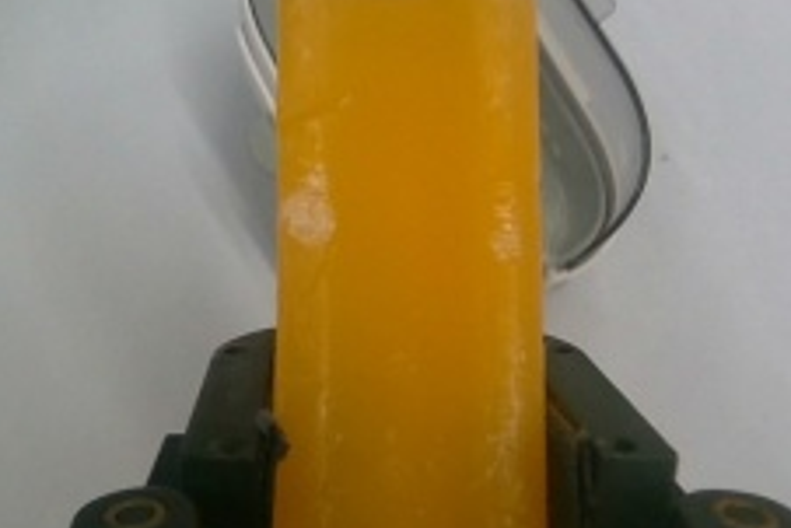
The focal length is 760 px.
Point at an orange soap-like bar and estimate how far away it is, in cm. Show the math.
Location: (407, 379)
Edge pixels: (278, 363), (540, 363)
Apparent size = 540 - 278 = 262 px
Physical size ≈ 2.9 cm
Depth = focal length · physical size / apparent size = 760 · 2.9 / 262 = 8.4 cm
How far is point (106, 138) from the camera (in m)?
0.25
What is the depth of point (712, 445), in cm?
23.2
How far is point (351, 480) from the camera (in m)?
0.08
